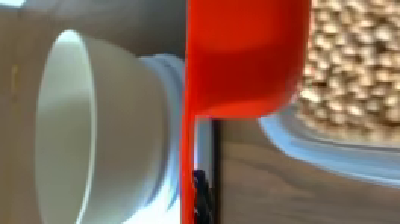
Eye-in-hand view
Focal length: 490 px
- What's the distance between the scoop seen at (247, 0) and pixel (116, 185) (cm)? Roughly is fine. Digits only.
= 25
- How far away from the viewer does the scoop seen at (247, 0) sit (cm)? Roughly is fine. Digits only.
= 11
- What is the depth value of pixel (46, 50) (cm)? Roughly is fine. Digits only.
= 87
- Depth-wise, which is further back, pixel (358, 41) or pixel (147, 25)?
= pixel (147, 25)
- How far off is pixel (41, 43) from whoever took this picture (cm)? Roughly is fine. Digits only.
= 90
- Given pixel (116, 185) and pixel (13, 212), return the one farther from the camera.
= pixel (13, 212)
